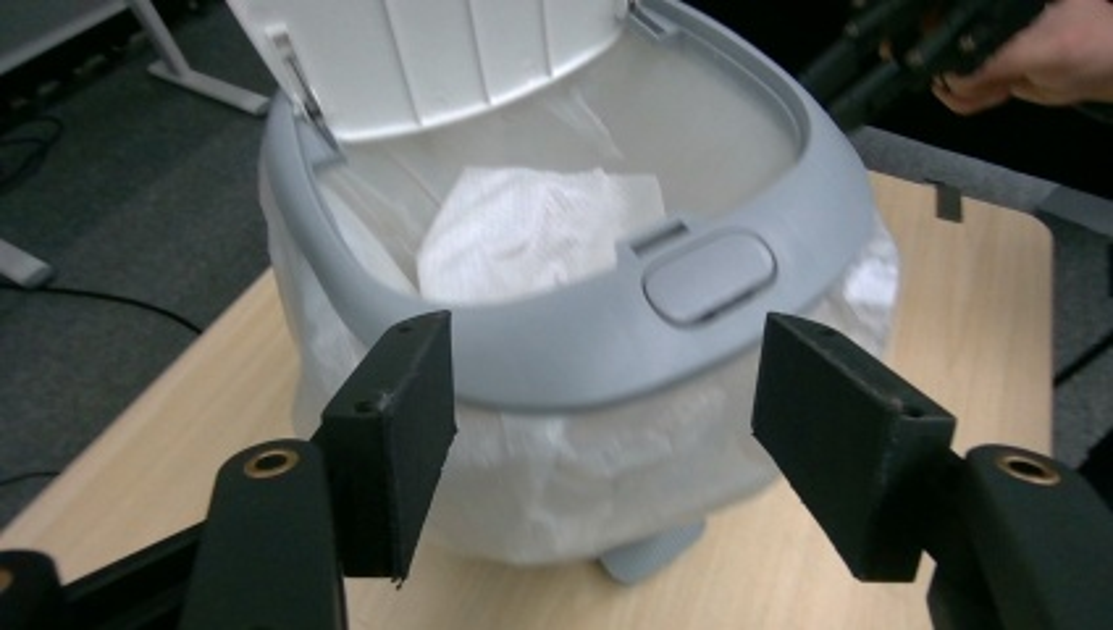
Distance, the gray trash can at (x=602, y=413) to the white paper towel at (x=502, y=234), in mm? 130 mm
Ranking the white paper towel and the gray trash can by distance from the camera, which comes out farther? the white paper towel
